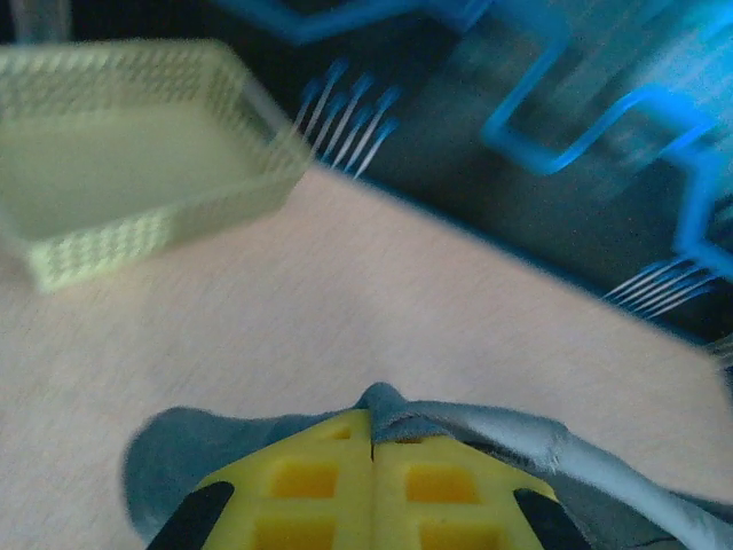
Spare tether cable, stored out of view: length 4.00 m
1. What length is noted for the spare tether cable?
The spare tether cable is noted as 4.00 m long.
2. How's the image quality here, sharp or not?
Blurry, somewhat dim and grainy
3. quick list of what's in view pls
basket, yellow gripper fingers, grey cloth, light tabletop, blue-lined dark background
4. How far off is the spot at (538, 103) from whoever took this picture?
550 mm
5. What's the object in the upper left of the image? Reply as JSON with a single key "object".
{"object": "pale yellow-green plastic basket"}
